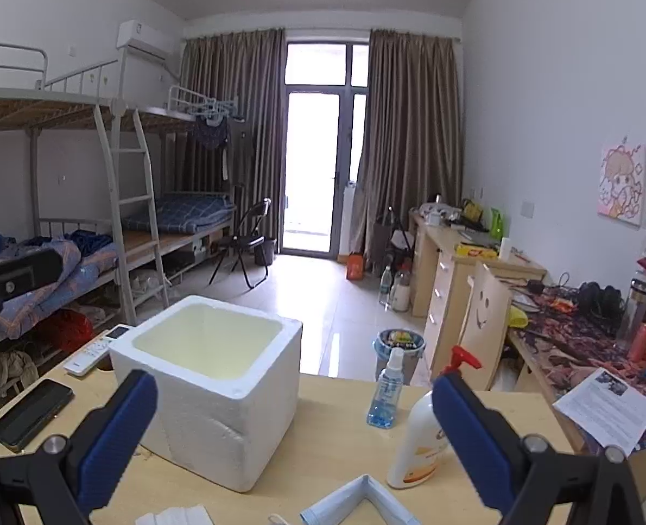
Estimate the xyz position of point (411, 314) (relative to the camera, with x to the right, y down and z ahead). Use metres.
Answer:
(0.731, 0.422, 2.659)

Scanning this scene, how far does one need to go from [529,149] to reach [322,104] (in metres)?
2.501

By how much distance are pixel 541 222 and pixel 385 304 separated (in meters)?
1.539

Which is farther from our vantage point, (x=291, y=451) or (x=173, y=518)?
(x=291, y=451)

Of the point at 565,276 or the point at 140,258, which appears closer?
the point at 565,276

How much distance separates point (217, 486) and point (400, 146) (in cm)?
355.3

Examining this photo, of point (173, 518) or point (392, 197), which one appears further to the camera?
point (392, 197)

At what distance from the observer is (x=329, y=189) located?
150.03 inches

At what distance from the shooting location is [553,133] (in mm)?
1412

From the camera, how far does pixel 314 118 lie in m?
3.613

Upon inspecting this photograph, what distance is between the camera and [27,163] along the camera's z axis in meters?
1.692

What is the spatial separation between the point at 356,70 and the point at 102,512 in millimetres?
4089

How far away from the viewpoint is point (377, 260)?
3.429 m

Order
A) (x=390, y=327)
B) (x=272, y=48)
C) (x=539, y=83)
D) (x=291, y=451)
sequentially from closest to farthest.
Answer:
(x=291, y=451) → (x=539, y=83) → (x=390, y=327) → (x=272, y=48)

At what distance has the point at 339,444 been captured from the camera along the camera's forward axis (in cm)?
41.2

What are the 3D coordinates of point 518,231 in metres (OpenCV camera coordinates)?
(1.293, -0.218, 1.923)

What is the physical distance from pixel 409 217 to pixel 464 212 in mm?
879

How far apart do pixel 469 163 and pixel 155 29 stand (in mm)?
3624

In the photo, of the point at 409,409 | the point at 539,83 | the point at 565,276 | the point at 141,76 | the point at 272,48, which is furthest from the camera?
the point at 272,48

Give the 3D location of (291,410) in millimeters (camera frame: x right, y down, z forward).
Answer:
(-41, 202, 424)

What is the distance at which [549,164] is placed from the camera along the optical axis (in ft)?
4.902

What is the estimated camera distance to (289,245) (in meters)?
4.031

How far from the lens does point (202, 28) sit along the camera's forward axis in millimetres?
3277
